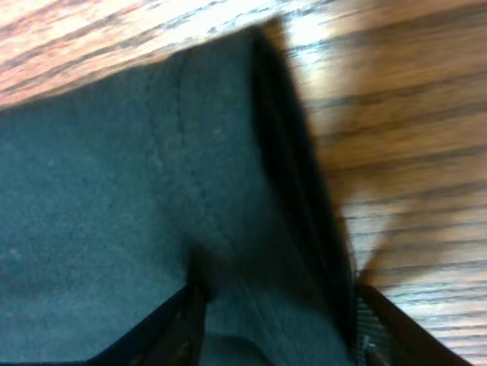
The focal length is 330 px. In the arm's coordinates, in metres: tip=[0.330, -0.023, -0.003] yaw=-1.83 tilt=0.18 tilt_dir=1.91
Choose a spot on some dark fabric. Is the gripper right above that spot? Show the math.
Dark fabric: pixel (114, 184)
Going straight down, the gripper lands at: (276, 302)
Offset right in the picture ≈ -0.043 m
Offset up in the picture ≈ 0.034 m
Picture right, in the arm's axes = (cos(yaw), sin(yaw)) = (cos(-1.83), sin(-1.83)) = (-0.256, -0.967)
Picture up, in the arm's axes = (-sin(yaw), cos(yaw)) = (0.967, -0.256)
Move = offset right * picture right + offset up * picture up = -0.043 * (-0.256, -0.967) + 0.034 * (0.967, -0.256) = (0.044, 0.033) m
Target = tip + move = (0.330, -0.023) + (0.044, 0.033) = (0.374, 0.010) m
Length of the move = sqrt(0.044^2 + 0.033^2) = 0.055 m
Lined up (within 0.02 m)? 0.055 >= 0.02, so no
